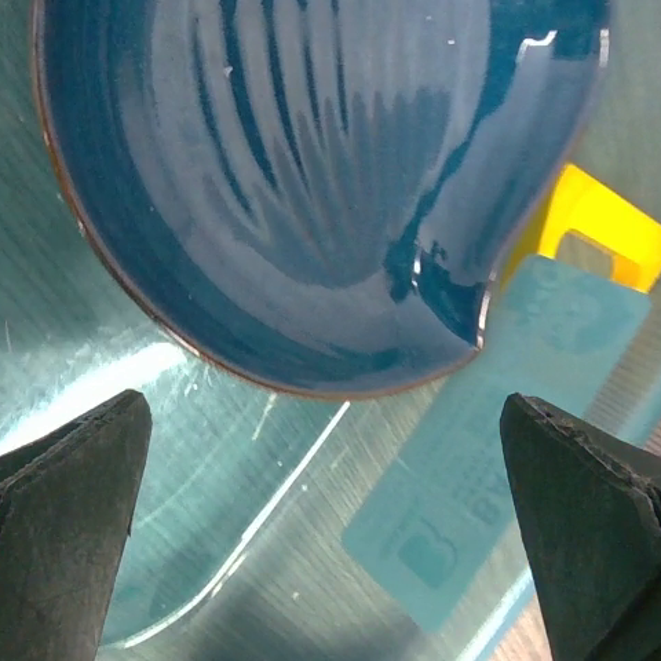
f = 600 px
fingertip-to-dish at [307, 148] distance: 3.0 inches
